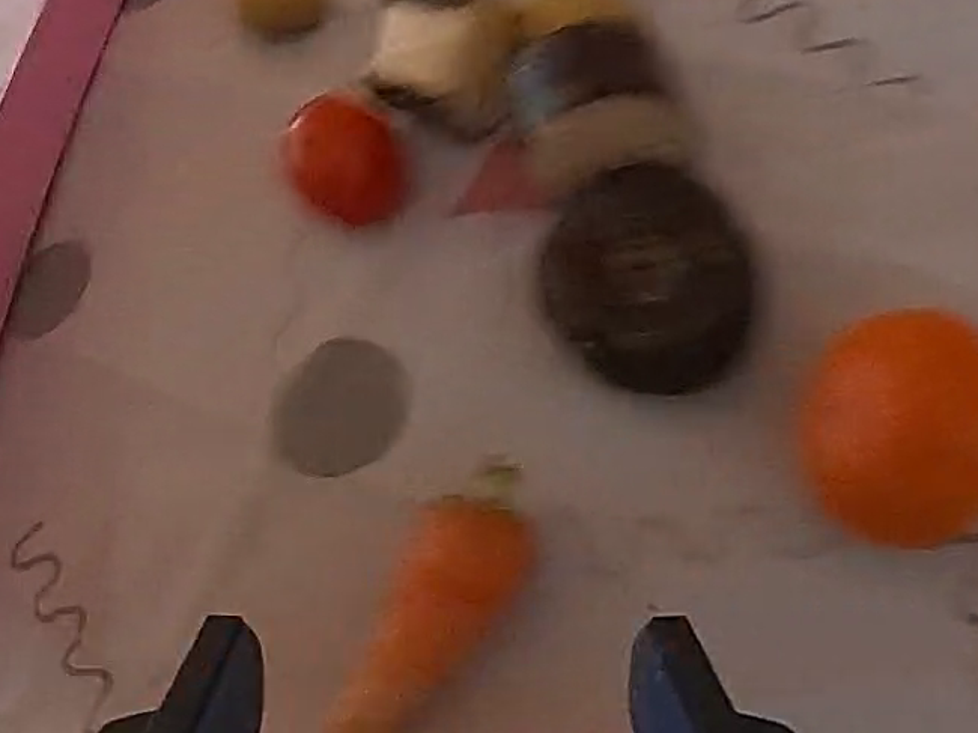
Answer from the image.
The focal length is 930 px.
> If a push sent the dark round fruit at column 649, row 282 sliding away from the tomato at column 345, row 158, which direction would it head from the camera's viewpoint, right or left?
right
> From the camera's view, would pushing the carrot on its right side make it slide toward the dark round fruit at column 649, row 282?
no
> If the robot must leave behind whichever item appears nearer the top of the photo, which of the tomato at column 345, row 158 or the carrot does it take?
the carrot
